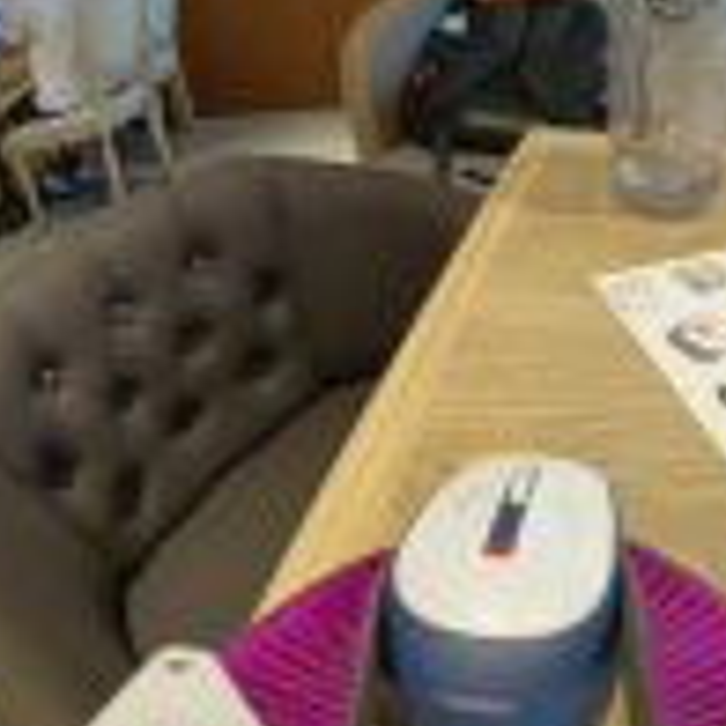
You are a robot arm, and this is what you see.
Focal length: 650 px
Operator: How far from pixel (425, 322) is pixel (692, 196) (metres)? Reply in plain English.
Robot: The real-world distance between pixel (692, 196) and pixel (425, 322) is approximately 0.185 meters.
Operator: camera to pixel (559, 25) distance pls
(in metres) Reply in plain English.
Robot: The camera sees pixel (559, 25) at a depth of 1.081 meters.
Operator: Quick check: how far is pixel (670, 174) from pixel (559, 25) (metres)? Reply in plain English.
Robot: Between pixel (670, 174) and pixel (559, 25), the distance is 0.933 meters.
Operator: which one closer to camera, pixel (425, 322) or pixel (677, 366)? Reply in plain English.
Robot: When pixel (425, 322) and pixel (677, 366) are compared by distance to the camera, the closer is pixel (677, 366).
